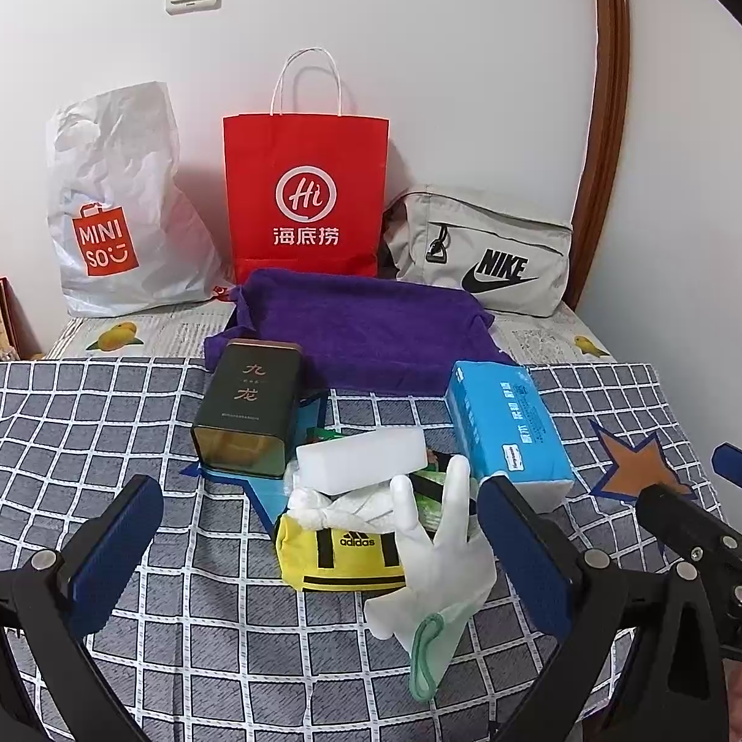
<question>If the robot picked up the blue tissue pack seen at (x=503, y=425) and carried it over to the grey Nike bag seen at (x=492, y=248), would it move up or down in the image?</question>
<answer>up</answer>
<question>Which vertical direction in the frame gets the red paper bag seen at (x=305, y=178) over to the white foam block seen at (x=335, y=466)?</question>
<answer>down</answer>
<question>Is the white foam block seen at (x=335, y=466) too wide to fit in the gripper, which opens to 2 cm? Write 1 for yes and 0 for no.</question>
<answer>1</answer>
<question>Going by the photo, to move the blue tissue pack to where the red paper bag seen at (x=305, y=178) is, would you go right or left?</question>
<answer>left</answer>
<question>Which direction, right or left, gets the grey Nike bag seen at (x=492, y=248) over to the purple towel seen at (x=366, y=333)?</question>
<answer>left</answer>
